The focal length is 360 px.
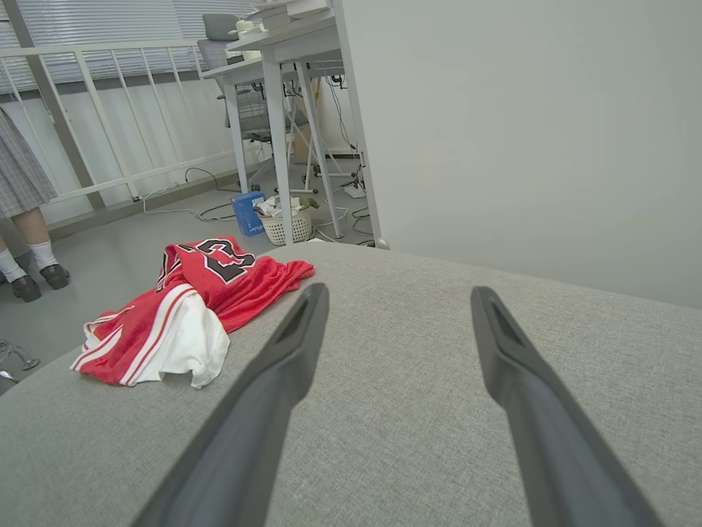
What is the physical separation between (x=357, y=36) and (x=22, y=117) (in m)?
2.680

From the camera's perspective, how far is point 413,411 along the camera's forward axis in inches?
10.21

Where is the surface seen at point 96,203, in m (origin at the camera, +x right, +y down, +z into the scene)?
(-1.870, -0.441, 2.803)

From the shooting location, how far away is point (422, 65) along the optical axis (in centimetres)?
62.0

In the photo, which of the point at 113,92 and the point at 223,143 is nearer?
the point at 113,92

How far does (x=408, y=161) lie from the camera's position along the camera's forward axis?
2.421 ft

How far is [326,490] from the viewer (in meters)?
0.225

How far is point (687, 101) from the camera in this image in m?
0.381

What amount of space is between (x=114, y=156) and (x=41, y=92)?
21.40 inches

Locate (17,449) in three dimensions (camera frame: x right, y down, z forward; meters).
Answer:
(-0.302, 0.169, 0.341)

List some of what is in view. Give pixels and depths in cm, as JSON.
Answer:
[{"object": "garment", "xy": [176, 314], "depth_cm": 39.7}]

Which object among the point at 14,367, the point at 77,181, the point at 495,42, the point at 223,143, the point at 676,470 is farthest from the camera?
the point at 223,143

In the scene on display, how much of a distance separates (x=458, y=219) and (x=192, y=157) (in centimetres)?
301.1

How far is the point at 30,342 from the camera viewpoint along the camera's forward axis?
1392 mm

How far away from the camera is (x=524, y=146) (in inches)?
21.66

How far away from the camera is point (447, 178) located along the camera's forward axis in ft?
2.243

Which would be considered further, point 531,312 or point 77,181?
point 77,181

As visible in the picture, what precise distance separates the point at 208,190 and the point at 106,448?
3.229m
